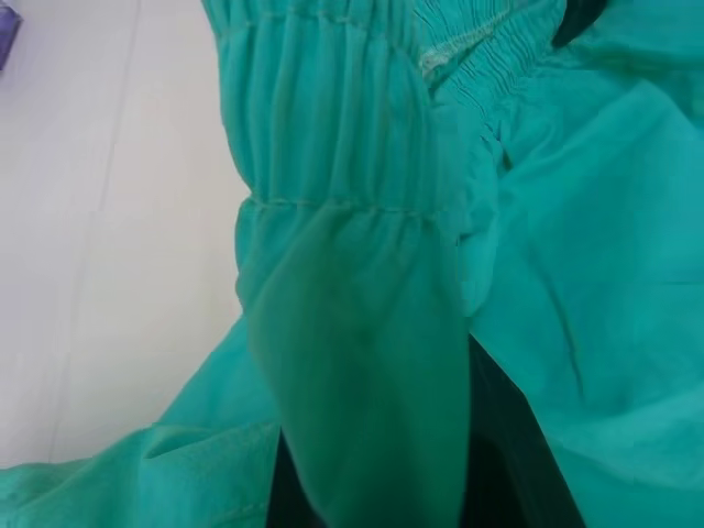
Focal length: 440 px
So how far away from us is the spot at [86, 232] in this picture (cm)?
That's 27.1 centimeters.
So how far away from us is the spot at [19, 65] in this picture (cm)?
That's 40.4 centimeters.
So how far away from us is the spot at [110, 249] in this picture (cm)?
That's 25.7 centimeters.
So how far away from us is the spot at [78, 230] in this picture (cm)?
That's 27.5 centimeters.
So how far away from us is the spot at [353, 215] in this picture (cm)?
That's 6.4 centimeters.
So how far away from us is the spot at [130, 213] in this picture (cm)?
That's 26.3 centimeters.
